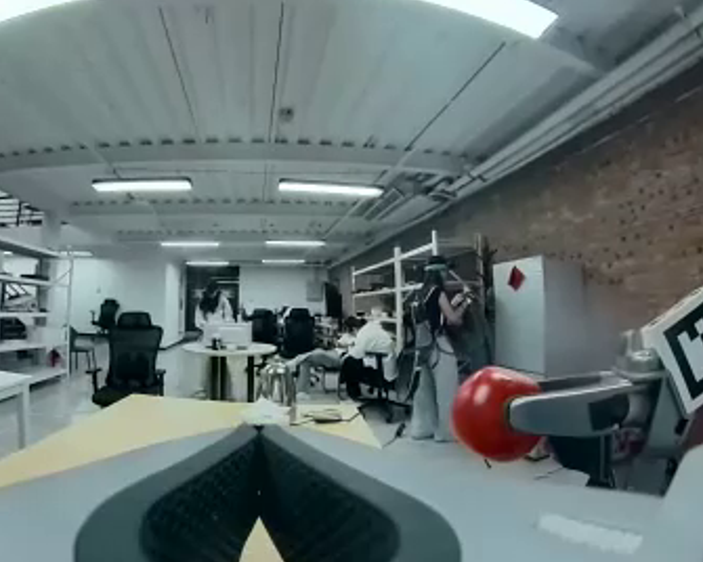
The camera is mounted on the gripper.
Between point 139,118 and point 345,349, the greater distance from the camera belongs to point 345,349.
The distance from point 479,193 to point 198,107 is 324 cm.
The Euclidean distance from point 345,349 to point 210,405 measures 287 cm.
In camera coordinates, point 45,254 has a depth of 285 cm.
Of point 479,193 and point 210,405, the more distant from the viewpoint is point 479,193.
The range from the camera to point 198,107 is 229 cm.
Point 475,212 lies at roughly 397 cm from the camera.
